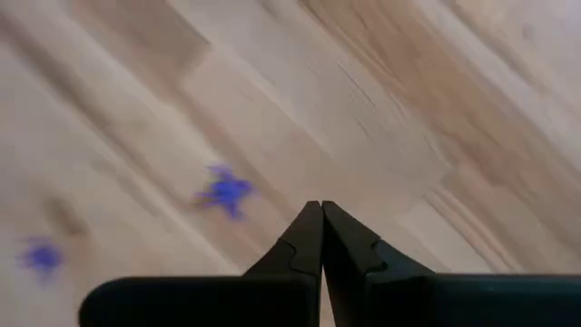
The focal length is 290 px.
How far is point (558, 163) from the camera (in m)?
0.136
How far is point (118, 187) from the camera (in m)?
0.179
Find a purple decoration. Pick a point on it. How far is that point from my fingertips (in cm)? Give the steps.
Where the fingertips would meet: pixel (324, 213), depth: about 10.9 cm
Purple decoration: pixel (41, 259), depth: about 19.9 cm
Ahead = object depth - fingertip depth = 19.9 - 10.9 = 9.0 cm
Right of the fingertips: about -18.5 cm
Down from the fingertips: about 4.7 cm
Distance = sqrt(ahead^2 + right^2 + down^2) = sqrt(9.0^2 + (-18.5)^2 + 4.7^2) = 21.1 cm
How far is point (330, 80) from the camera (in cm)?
14.8
